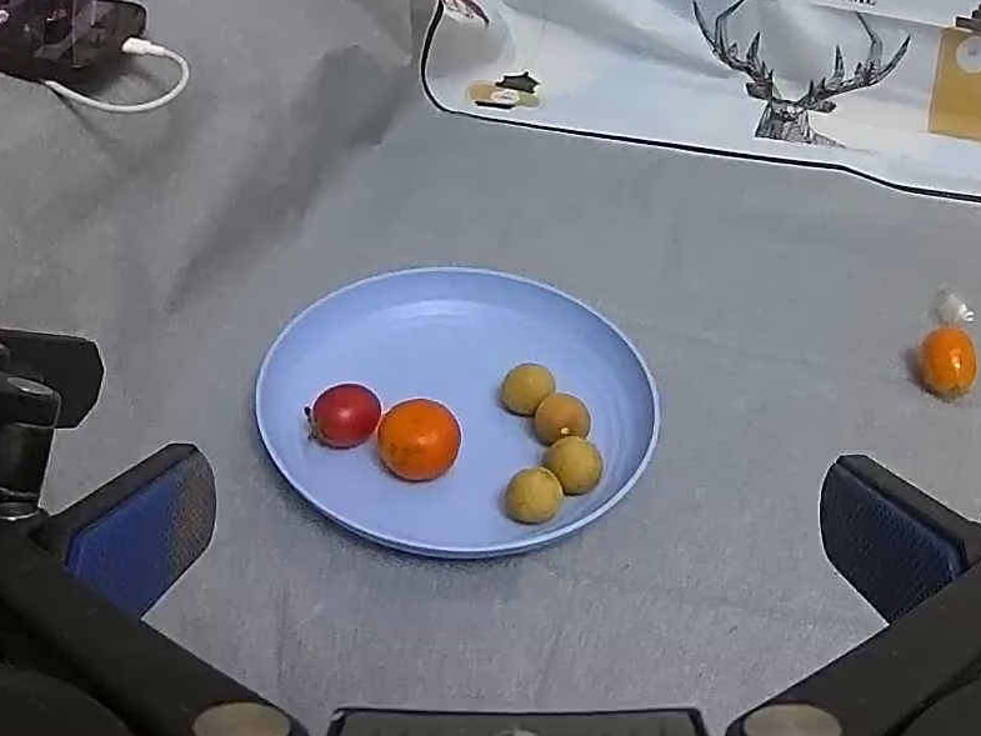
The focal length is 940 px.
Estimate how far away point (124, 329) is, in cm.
44.7
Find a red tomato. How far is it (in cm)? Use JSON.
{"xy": [343, 416], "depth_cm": 44.6}
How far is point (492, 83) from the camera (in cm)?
81.6
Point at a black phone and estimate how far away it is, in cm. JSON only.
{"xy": [38, 33], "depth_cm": 44.7}
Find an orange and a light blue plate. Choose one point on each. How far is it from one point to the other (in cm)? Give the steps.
Orange: pixel (419, 434), depth ≈ 43.1 cm
Light blue plate: pixel (419, 333), depth ≈ 52.6 cm
Difference in the image plane ≈ 3.9 cm
Depth difference = 52.6 − 43.1 = 9.5 cm
Total distance = √(difference in the image plane² + depth difference²) = √(3.9² + 9.5²) = 10.3 cm
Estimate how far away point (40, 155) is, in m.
0.418
